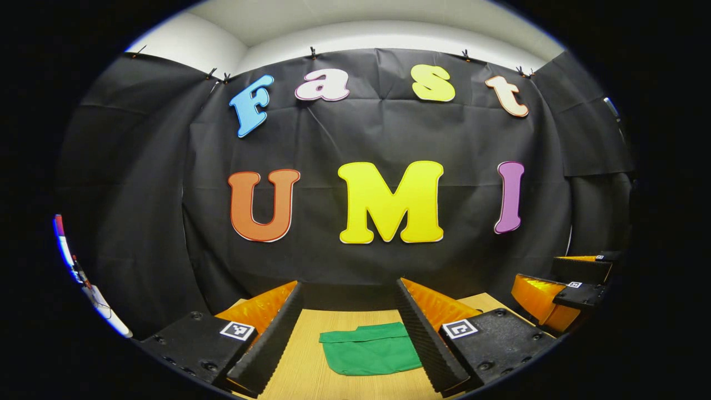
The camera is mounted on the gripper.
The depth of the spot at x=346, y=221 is 0.554 meters.
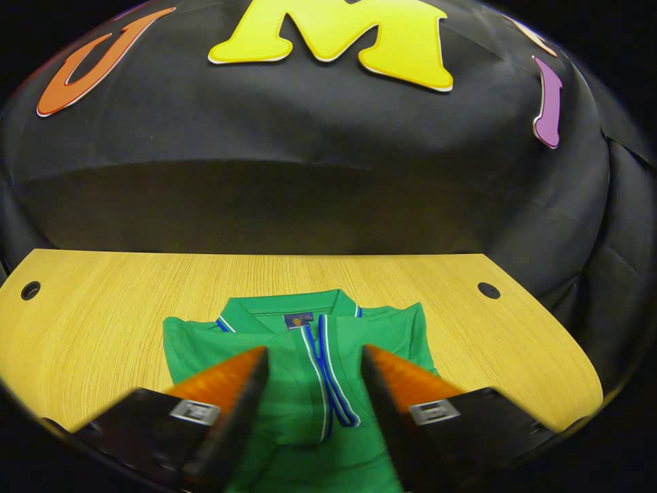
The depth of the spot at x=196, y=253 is 0.313 meters.
